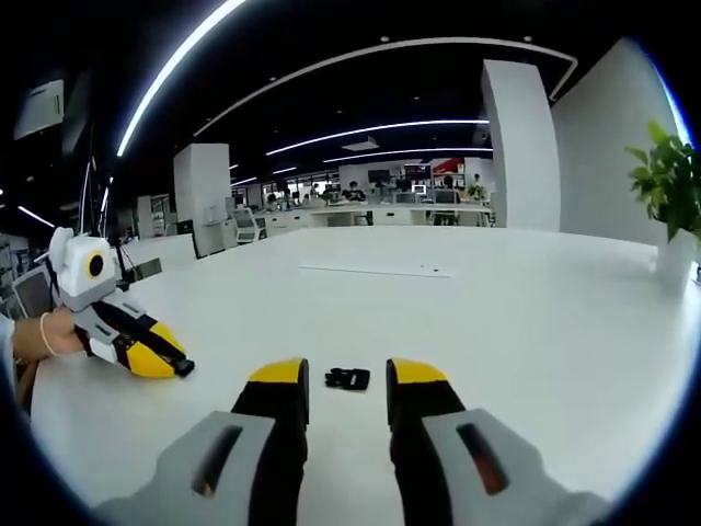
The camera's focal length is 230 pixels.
Q1. Distance between the surface at (452, 306) and the thin flat strip at (375, 270) please
Measure in cm. Just the number.
A1. 18

Q2. Find the depth of the thin flat strip at (375, 270). Measure in cm. Just the number.
A2. 40

Q3. How far are the surface at (506, 224) and the surface at (414, 163) from each other (cm)? Just the number.
A3. 332

